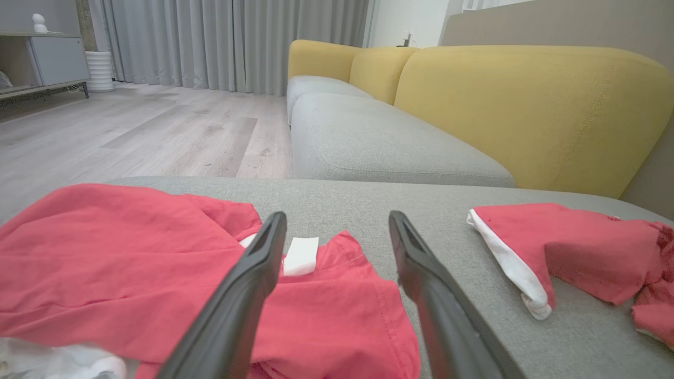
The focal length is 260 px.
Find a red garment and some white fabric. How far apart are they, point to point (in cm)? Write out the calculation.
Red garment: at (120, 254), depth ≈ 16.6 cm
White fabric: at (520, 274), depth ≈ 20.5 cm
Gap across the image ≈ 29.4 cm
Depth gap = 20.5 - 16.6 = 3.9 cm
Total distance = sqrt(gap across the image^2 + depth gap^2) = sqrt(29.4^2 + 3.9^2) = 29.7 cm
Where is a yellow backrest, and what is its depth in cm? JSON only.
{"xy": [560, 108], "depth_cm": 62.4}
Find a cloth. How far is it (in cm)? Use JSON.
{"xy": [604, 253], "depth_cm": 20.5}
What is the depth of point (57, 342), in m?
0.12
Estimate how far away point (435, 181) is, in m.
0.63
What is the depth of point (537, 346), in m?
0.18
